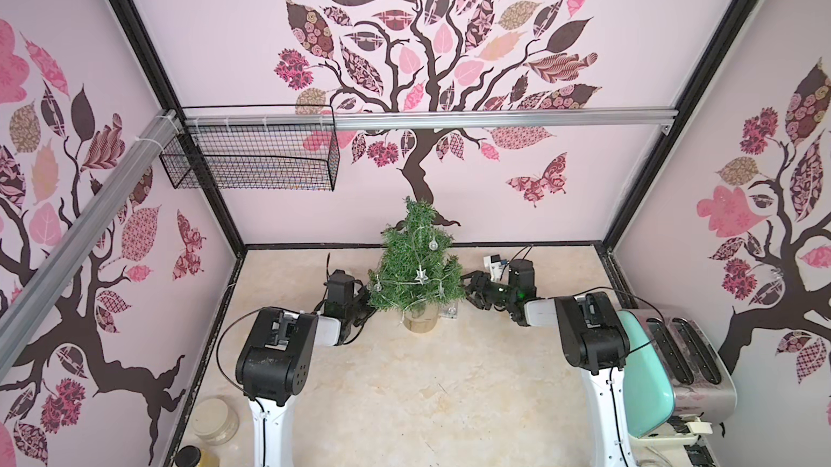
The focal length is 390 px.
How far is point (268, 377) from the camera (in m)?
0.57
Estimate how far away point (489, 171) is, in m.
1.09
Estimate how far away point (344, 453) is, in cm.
84.6
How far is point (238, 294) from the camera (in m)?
1.12
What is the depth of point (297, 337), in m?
0.59
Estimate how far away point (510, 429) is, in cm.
87.5
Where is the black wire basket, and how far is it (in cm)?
(276, 156), 81.7 cm
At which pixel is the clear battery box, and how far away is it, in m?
(450, 315), 1.059 m
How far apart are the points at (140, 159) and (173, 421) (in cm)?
60.0
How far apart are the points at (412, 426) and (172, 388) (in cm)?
57.9
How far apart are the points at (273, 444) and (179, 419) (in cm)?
47.9
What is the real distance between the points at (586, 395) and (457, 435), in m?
0.31
